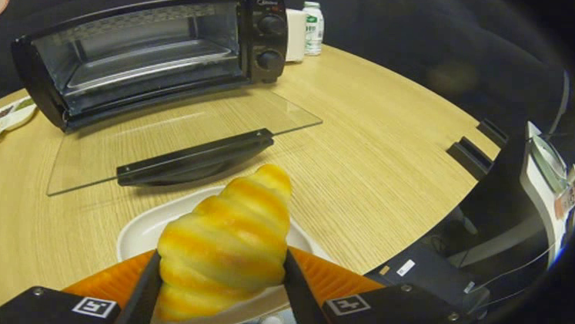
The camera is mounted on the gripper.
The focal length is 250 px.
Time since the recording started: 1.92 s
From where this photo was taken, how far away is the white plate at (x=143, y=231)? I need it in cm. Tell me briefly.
Depth: 18.7 centimetres.

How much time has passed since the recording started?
1.92 seconds

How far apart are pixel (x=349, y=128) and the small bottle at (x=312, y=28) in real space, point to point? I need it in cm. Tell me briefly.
Approximately 40.1 centimetres.

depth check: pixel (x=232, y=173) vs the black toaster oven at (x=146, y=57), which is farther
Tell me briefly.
The black toaster oven at (x=146, y=57) is further away.

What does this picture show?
It shows a gripper holding a yellow croissant-shaped object in front of an open toaster oven on a wooden table.

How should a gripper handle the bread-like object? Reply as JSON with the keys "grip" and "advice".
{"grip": "gentle, from both sides", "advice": "Close the jaws only until it is held steady, and avoid squeezing hard in case it is soft."}

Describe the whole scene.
A gripper with orange and black jaws holds a yellow, croissant-shaped object over a white dish on a light wooden table. Behind it is a black toaster oven with its glass door folded open. A white bottle stands near the far edge of the table, and the area around the table is dark.

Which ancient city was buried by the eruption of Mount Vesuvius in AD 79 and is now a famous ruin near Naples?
Pompeii

